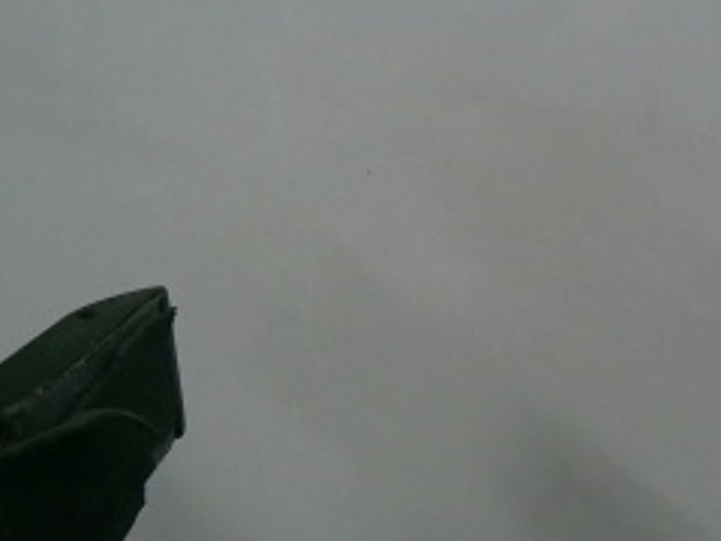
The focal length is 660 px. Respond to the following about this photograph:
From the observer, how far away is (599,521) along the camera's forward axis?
0.457ft

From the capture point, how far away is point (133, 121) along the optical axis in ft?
0.741

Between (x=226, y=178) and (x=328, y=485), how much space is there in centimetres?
9.9

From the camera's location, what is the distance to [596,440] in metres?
0.148

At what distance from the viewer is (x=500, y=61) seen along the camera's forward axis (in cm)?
20.9

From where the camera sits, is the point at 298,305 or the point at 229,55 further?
the point at 229,55

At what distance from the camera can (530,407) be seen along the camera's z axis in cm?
15.4

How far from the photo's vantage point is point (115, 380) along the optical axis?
77 mm

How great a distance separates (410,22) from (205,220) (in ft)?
0.319

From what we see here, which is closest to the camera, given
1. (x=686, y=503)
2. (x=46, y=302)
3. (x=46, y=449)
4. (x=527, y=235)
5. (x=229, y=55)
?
(x=46, y=449)

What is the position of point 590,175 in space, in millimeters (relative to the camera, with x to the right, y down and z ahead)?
(66, -27, 181)

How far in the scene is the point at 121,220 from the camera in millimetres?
207

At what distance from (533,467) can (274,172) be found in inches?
4.52

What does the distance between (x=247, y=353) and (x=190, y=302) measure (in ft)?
0.080

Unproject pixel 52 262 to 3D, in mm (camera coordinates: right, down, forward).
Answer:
(-90, -2, 204)

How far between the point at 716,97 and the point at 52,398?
0.631 ft

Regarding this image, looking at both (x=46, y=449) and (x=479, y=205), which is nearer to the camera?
(x=46, y=449)

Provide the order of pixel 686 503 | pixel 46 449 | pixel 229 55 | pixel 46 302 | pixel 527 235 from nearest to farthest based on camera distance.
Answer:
pixel 46 449 < pixel 686 503 < pixel 527 235 < pixel 46 302 < pixel 229 55

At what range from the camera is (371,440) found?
0.159m

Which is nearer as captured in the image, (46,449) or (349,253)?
(46,449)

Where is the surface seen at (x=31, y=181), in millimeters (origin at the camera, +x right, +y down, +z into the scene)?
(-104, -28, 221)

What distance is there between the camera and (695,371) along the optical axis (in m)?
0.150
